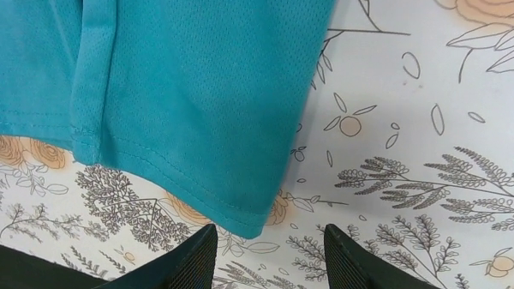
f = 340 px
Would the tool's pointing direction hit within 3 centimetres of the teal cloth at x=172, y=82? (yes/no)
No
Please estimate how far the teal cloth at x=172, y=82 lies ahead of the gripper tips along its pointing axis. A rough figure will do. Use a full sentence.
Ignoring sideways offset, the teal cloth at x=172, y=82 is ahead of the fingertips along the approach axis by 6 centimetres.
